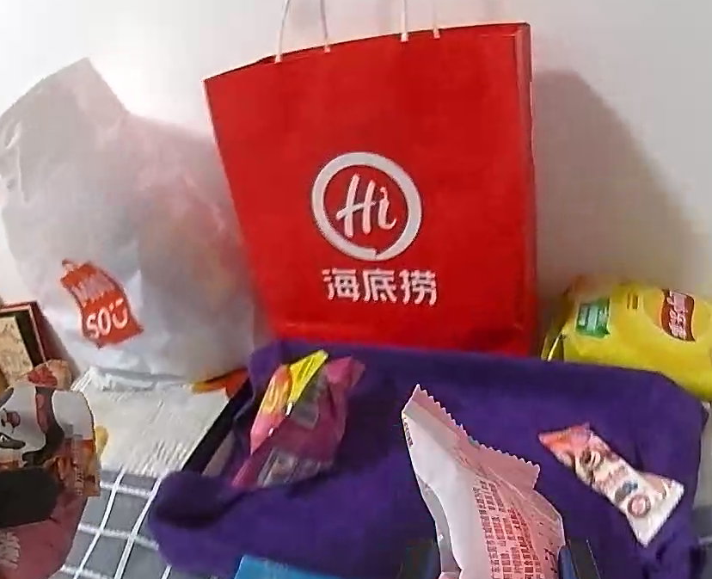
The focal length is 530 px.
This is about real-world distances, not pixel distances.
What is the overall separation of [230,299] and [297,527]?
0.747ft

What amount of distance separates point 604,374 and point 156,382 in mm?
425

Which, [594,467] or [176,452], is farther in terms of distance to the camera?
[176,452]

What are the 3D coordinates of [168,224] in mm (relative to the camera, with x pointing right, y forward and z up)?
(-164, 443, 62)

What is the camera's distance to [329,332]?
0.46m

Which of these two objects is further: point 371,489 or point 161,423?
point 161,423

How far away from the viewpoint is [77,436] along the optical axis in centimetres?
17.0

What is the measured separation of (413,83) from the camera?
318 mm

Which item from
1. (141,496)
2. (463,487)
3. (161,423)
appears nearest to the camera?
(463,487)

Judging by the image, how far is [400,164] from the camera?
1.157 ft

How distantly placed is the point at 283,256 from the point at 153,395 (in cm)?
20.8

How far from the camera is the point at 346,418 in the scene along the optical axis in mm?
410

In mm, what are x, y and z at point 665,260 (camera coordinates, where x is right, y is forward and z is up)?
(273, 421, 38)

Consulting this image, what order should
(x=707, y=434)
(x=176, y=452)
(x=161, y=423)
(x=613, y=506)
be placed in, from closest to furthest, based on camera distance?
(x=613, y=506), (x=707, y=434), (x=176, y=452), (x=161, y=423)

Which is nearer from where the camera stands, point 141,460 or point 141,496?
point 141,496

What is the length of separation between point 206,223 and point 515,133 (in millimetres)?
289

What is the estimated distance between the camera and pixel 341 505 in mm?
336

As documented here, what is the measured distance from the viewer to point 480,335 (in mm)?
392

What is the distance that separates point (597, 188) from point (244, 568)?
39.3cm

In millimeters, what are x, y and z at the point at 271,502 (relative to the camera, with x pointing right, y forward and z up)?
(-65, 351, -144)

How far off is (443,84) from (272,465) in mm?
263

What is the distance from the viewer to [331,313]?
44.6 cm

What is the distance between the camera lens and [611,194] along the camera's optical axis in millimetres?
418
